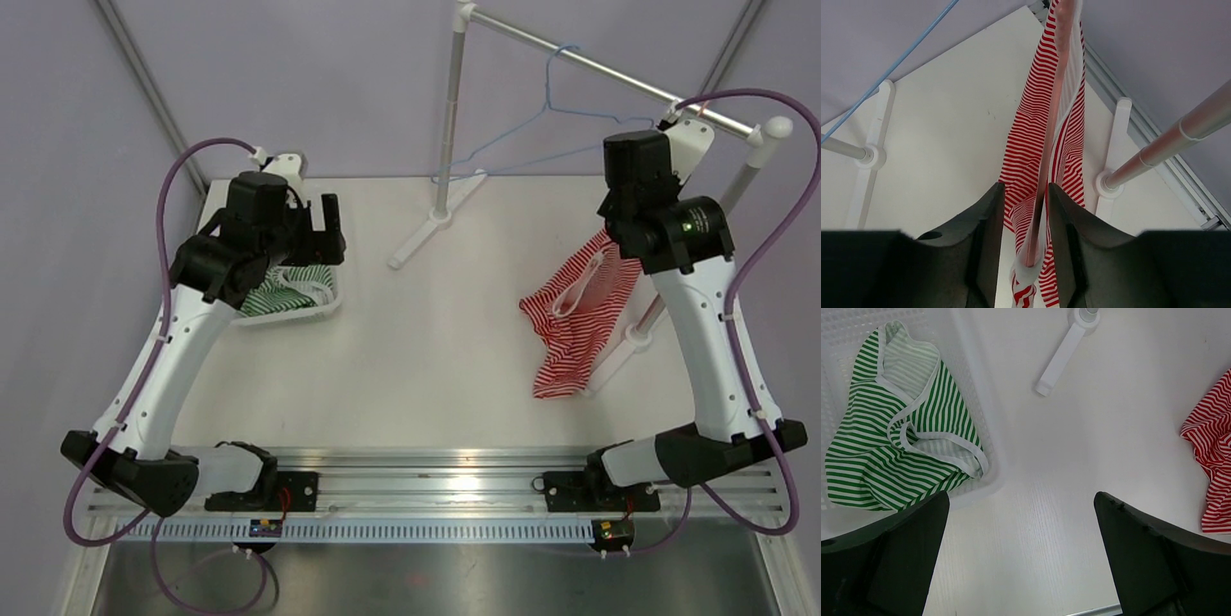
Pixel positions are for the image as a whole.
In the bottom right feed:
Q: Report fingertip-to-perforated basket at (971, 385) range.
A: 271 mm
